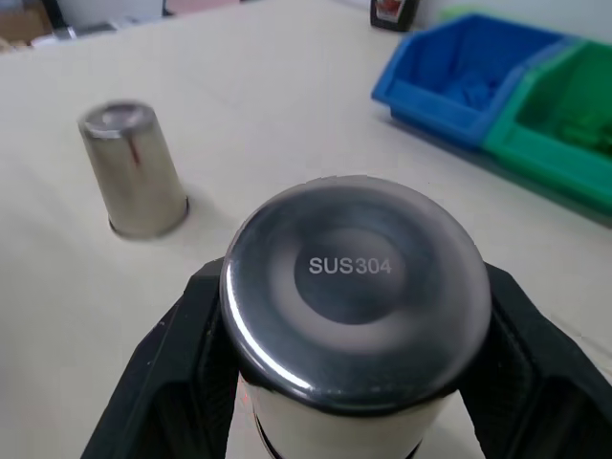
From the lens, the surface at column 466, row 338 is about 61 mm away.
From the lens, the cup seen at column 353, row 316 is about 63 mm away.
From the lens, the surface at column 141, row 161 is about 240 mm away.
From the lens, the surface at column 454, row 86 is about 444 mm away.
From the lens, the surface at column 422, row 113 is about 365 mm away.
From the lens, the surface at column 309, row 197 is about 76 mm away.
